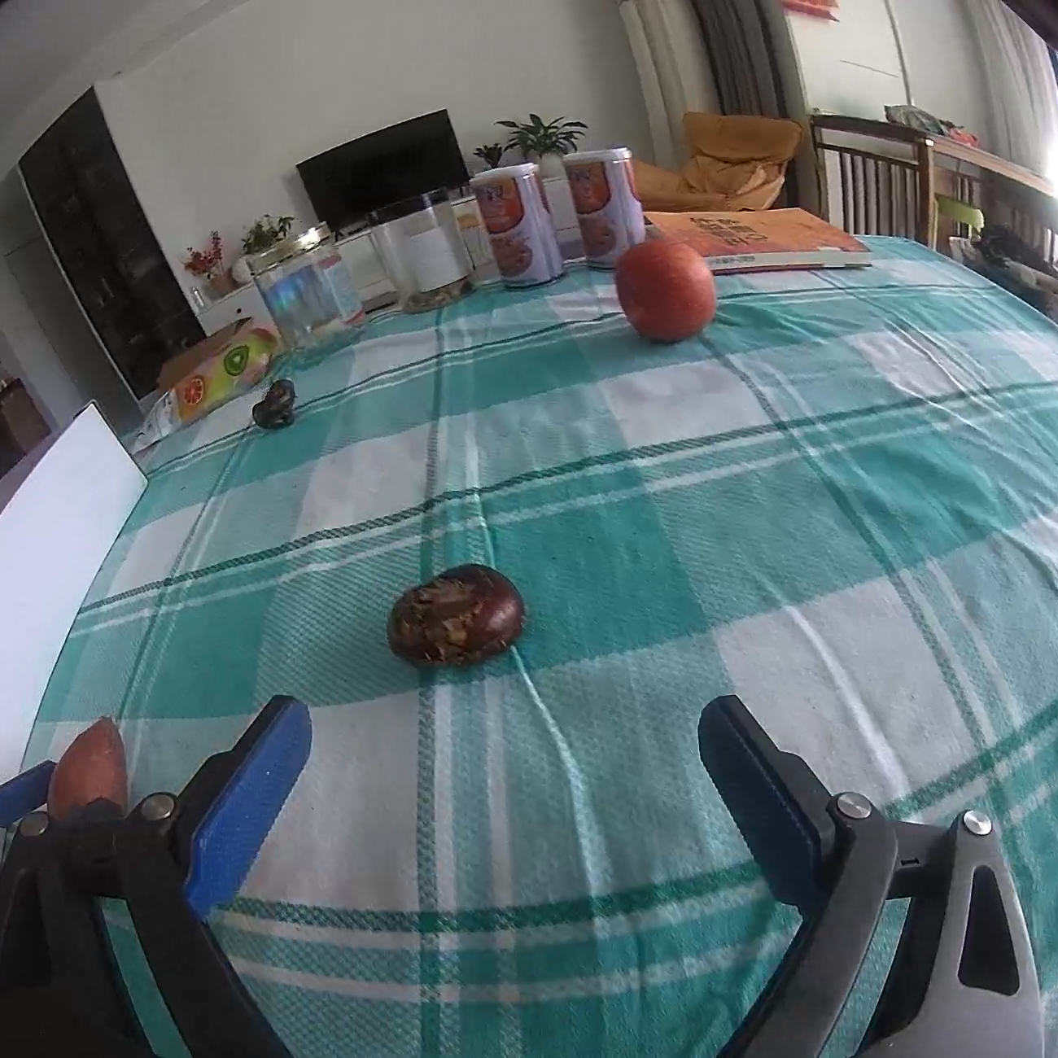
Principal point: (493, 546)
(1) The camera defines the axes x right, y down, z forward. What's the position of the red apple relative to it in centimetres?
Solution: (9.7, -15.8, 25.5)
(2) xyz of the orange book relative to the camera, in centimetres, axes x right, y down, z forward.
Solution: (23.9, -30.4, 35.6)
